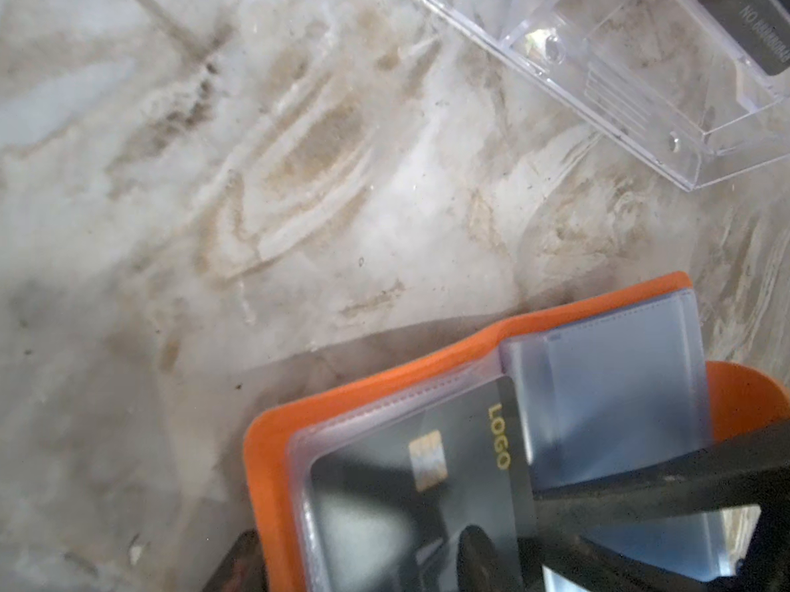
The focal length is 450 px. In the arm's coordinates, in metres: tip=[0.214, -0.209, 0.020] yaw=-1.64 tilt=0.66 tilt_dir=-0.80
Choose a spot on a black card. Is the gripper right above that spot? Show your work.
Black card: at (432, 476)
Spot straight below the gripper: (357, 564)
Error right in the picture ≈ 0.015 m
Error up in the picture ≈ 0.016 m
Picture right, in the arm's axes = (cos(yaw), sin(yaw)) = (cos(-1.64), sin(-1.64)) = (-0.069, -0.998)
Picture up, in the arm's axes = (-sin(yaw), cos(yaw)) = (0.998, -0.069)
Move = error right * picture right + error up * picture up = 0.015 * (-0.069, -0.998) + 0.016 * (0.998, -0.069) = (0.015, -0.016) m
Goal = tip + move = (0.214, -0.209) + (0.015, -0.016) = (0.229, -0.225) m
Distance to move = sqrt(0.015^2 + (-0.016)^2) = 0.022 m
Lined up (within 0.02 m)? 0.022 >= 0.02, so no
